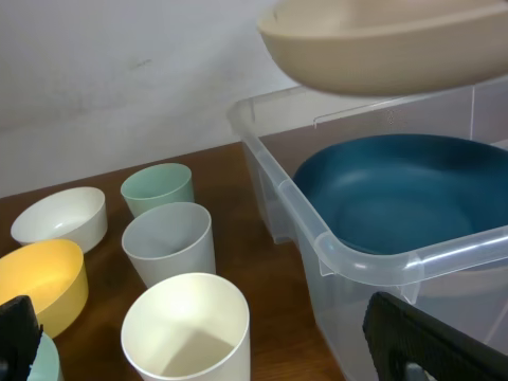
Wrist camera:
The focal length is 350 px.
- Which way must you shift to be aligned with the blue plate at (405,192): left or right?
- right
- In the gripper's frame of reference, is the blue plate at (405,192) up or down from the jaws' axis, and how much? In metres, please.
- down: 0.086 m
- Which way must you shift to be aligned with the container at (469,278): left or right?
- right
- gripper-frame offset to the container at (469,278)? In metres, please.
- right: 0.125 m, then down: 0.035 m, then forward: 0.055 m
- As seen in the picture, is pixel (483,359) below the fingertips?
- yes
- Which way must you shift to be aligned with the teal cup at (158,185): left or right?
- left
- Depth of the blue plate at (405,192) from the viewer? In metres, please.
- around 0.358 m
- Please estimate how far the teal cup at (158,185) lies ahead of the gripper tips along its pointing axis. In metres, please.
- around 0.290 m
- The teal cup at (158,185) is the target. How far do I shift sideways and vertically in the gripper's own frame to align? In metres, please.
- left: 0.055 m, then down: 0.098 m
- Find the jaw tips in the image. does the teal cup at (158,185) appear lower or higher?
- higher
